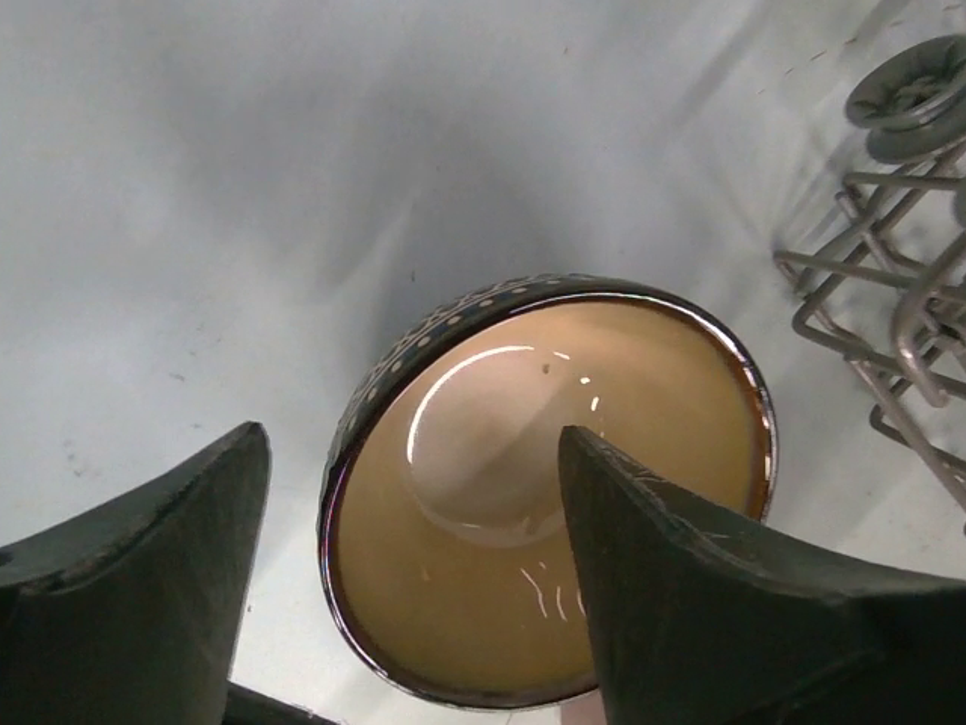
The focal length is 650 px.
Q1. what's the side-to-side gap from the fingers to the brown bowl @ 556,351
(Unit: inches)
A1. 1.7 inches to the right, roughly.

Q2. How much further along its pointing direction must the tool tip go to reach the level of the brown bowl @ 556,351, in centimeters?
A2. 4.1 centimeters or so.

